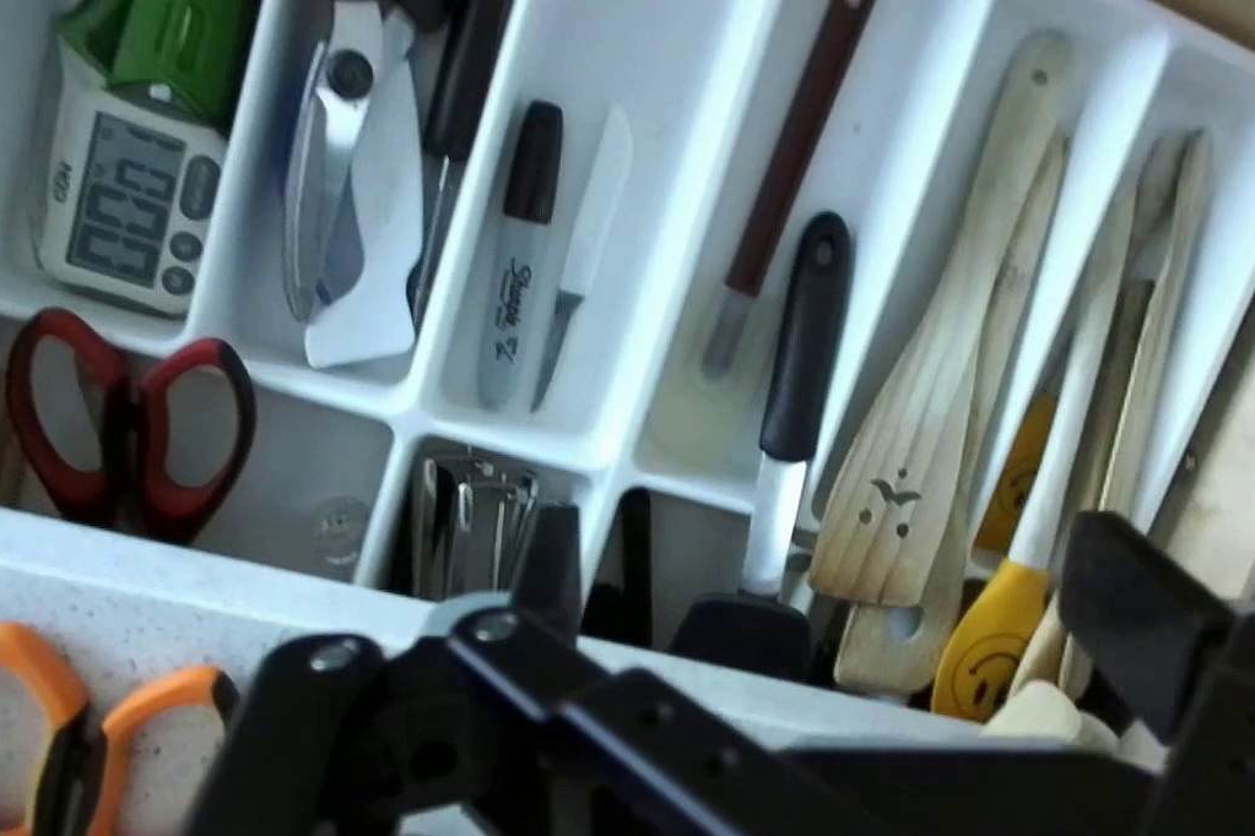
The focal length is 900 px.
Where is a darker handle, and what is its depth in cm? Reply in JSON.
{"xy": [821, 273], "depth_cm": 43.4}
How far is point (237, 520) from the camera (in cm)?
40.3
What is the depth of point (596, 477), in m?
0.416
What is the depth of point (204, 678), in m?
0.283
